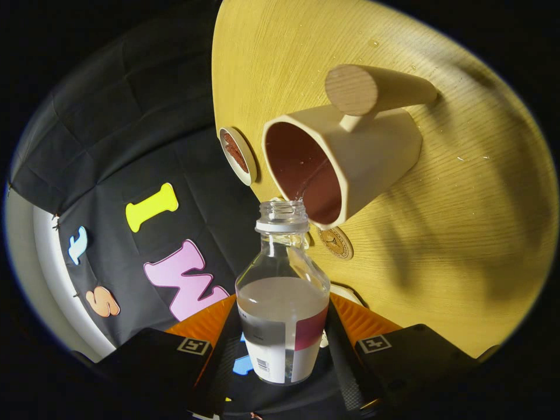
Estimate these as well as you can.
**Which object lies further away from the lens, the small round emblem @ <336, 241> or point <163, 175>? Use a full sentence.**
For the small round emblem @ <336, 241> versus point <163, 175>, the deeper object is point <163, 175>.

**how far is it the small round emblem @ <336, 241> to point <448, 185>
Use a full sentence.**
Going straight from the small round emblem @ <336, 241> to point <448, 185> covers 242 millimetres.

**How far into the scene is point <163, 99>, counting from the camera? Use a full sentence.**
The camera sees point <163, 99> at a depth of 645 millimetres.

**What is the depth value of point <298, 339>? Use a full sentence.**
Relative to the camera, point <298, 339> sits at a depth of 92 millimetres.

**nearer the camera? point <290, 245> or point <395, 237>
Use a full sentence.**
Looking at point <290, 245> and point <395, 237>, what sits nearer the lens is point <290, 245>.

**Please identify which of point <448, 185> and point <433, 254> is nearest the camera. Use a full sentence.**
Comparing point <448, 185> with point <433, 254>, the nearer to the camera is point <448, 185>.

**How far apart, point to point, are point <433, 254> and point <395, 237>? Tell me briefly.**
Straight-line distance, point <433, 254> to point <395, 237>: 60 millimetres.

